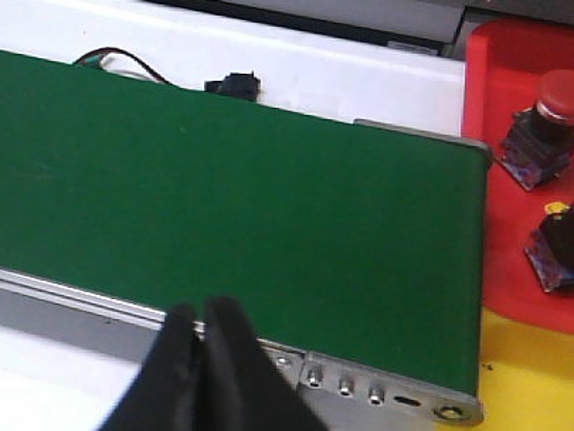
[INFO] distance from camera to the yellow tray at pixel column 550, row 384: 378 millimeters
[INFO] gripper advance needed to reach the red button at pixel column 570, row 94: 305 millimeters
[INFO] gripper line to the yellow tray at pixel column 550, row 384, vertical (wrist cam): Down 172 millimeters
